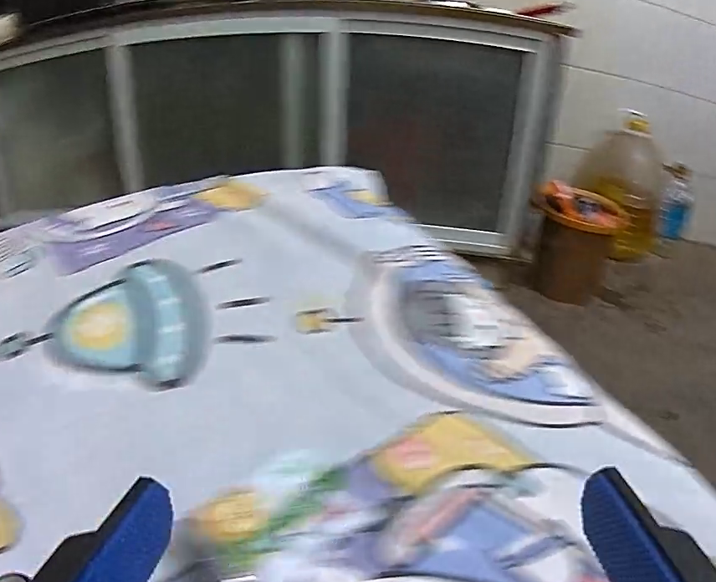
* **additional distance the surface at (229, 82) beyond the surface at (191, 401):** 849 mm
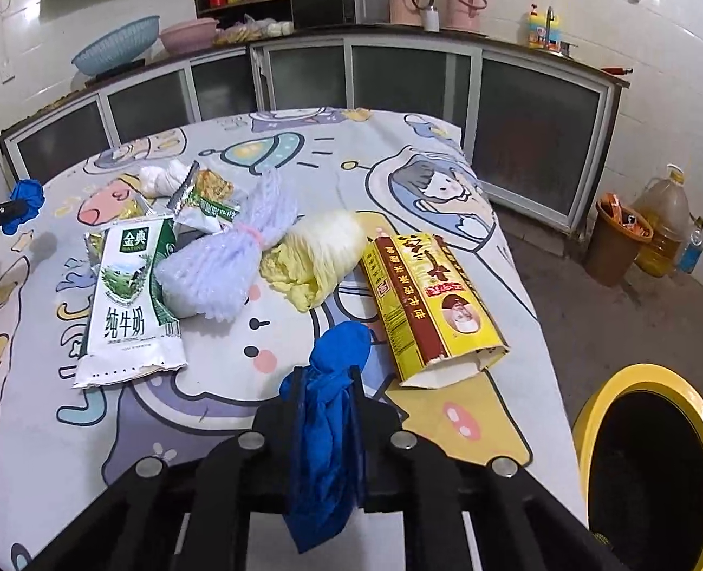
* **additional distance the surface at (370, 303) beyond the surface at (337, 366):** 114 mm
